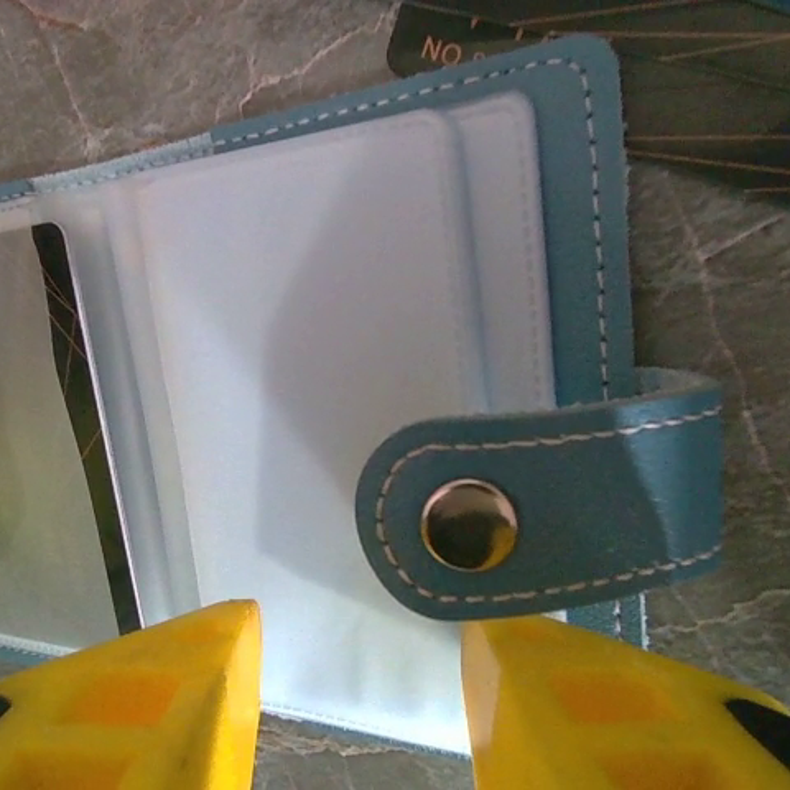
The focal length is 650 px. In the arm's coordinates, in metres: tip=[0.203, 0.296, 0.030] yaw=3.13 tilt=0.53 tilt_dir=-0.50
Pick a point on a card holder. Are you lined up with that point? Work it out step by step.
Card holder: pixel (349, 313)
Going straight down, the gripper lands at: (385, 608)
Gap right in the image: about -0.005 m
Gap up in the image: about 0.046 m
Image right, in the arm's axes = (cos(yaw), sin(yaw)) = (cos(3.13), sin(3.13)) = (-1.000, 0.012)
Image up, in the arm's axes = (-sin(yaw), cos(yaw)) = (-0.012, -1.000)
Move = gap right * image right + gap up * image up = -0.005 * (-1.000, 0.012) + 0.046 * (-0.012, -1.000) = (0.004, -0.046) m
Goal = tip + move = (0.203, 0.296) + (0.004, -0.046) = (0.207, 0.250) m
Length of the move = sqrt(0.004^2 + (-0.046)^2) = 0.046 m
Lined up (within 0.02 m)? 0.046 >= 0.02, so no
